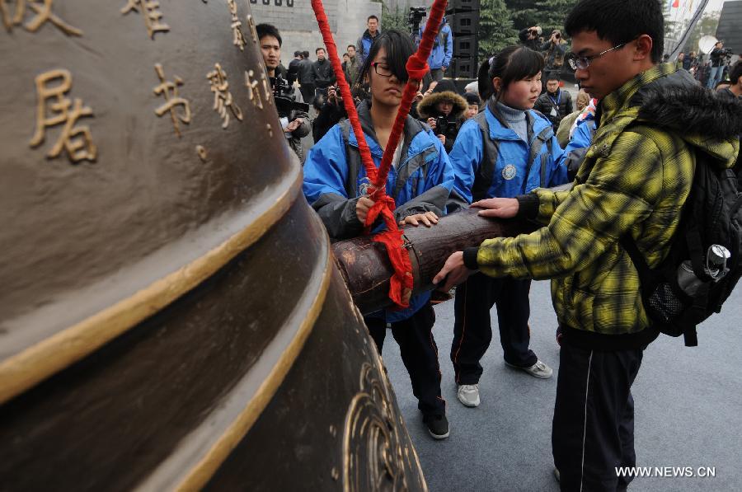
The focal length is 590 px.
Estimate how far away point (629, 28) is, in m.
1.649
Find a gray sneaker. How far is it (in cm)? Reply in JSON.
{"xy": [536, 370], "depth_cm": 299.5}
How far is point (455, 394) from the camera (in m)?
2.876
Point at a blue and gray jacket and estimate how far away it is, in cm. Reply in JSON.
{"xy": [351, 182], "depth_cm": 209.1}
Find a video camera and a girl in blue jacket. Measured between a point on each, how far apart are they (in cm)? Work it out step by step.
Video camera: pixel (285, 98), depth ≈ 352.0 cm
Girl in blue jacket: pixel (409, 195), depth ≈ 213.6 cm
Offset in the image plane ≈ 95.6 cm
Depth offset = 352.0 − 213.6 = 138.4 cm
Straight-line distance = √(offset in the image plane² + depth offset²) = √(95.6² + 138.4²) = 168.2 cm
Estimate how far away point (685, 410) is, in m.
2.730
